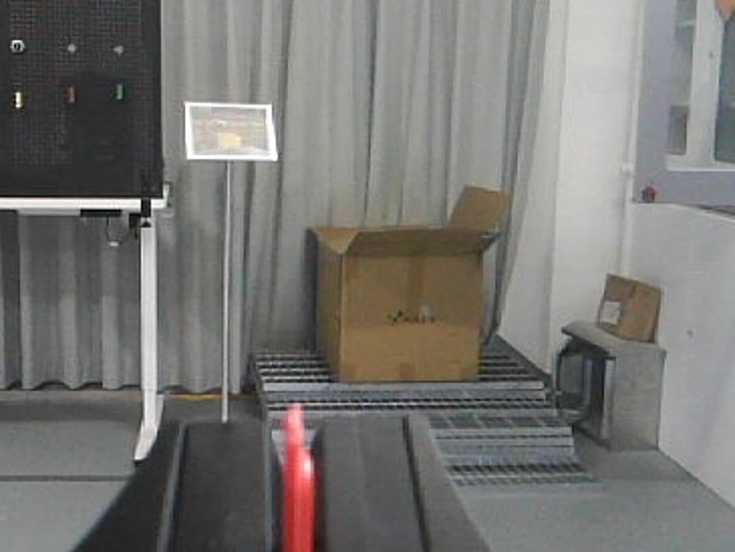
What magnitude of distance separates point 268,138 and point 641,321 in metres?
1.40

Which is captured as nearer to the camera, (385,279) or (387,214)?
(385,279)

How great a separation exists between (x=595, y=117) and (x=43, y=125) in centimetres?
201.7

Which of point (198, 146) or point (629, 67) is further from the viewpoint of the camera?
point (629, 67)

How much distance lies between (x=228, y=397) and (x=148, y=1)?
1.44 meters

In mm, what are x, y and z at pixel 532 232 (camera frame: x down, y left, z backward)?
(-168, -633, -3889)

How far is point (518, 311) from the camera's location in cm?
395.6

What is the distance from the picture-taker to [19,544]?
8.146 ft

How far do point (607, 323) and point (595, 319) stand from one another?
12.8 centimetres

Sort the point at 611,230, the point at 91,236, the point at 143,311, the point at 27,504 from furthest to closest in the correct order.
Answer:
the point at 611,230, the point at 91,236, the point at 143,311, the point at 27,504

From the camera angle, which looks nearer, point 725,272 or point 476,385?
point 725,272

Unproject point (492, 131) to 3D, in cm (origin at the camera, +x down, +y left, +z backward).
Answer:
(-54.4, -46.8, -377.6)

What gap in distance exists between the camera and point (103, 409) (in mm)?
3509

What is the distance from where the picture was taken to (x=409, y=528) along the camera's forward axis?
0.10m

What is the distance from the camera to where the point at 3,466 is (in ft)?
9.73

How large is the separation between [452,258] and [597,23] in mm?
1126

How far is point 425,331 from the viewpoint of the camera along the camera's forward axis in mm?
3306

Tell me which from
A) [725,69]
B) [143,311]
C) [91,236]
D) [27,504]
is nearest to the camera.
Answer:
[27,504]

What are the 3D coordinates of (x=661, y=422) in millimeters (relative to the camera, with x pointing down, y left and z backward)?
(489, -982, -3466)

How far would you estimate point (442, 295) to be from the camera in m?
3.30

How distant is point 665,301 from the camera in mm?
3429

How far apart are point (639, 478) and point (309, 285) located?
1.38 m

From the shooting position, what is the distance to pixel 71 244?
354.1 centimetres
